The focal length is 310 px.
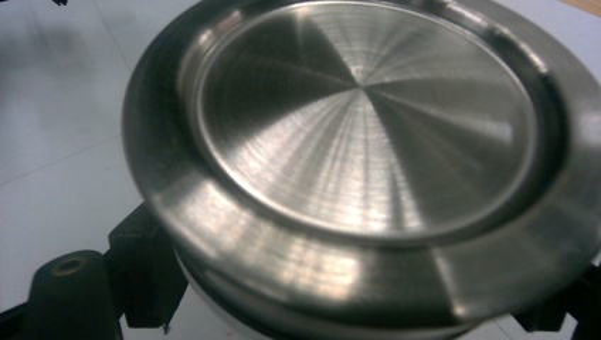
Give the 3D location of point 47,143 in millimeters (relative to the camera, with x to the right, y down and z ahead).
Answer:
(-177, -18, 215)

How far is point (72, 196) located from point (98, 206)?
2.0cm

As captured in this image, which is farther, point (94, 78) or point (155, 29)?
point (155, 29)

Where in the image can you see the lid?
(369,142)

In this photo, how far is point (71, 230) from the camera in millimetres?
178

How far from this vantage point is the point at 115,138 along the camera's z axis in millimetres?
217

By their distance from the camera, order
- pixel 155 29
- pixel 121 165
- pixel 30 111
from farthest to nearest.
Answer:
pixel 155 29 → pixel 30 111 → pixel 121 165

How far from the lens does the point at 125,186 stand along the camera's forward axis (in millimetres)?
194

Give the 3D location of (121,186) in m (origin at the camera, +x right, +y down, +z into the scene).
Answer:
(-0.113, 0.011, 0.194)

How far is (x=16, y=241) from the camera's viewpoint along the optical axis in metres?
0.174

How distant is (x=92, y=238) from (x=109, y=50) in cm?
18.5

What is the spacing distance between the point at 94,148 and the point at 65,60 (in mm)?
115

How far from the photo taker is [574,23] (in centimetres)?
28.6

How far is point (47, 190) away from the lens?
19.3cm

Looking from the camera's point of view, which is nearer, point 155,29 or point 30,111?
point 30,111

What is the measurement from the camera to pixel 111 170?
20.1cm

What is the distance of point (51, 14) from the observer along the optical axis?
0.306 m

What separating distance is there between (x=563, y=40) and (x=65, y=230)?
41.2 cm
